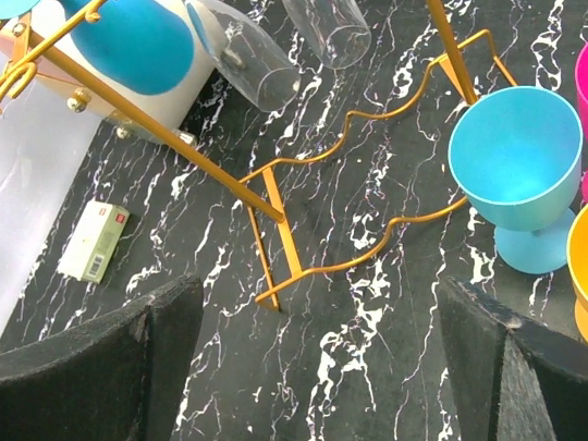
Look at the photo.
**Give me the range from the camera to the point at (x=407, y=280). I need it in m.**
Its depth is about 0.462 m.

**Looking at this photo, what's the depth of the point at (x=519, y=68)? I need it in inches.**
Close to 19.1 in.

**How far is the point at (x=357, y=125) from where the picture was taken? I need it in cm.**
It's roughly 57.0 cm from the lens.

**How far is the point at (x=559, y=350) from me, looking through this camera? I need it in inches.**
3.1 in.

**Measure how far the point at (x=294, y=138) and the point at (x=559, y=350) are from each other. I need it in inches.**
It's about 21.8 in.

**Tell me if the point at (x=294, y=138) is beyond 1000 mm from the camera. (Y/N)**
N

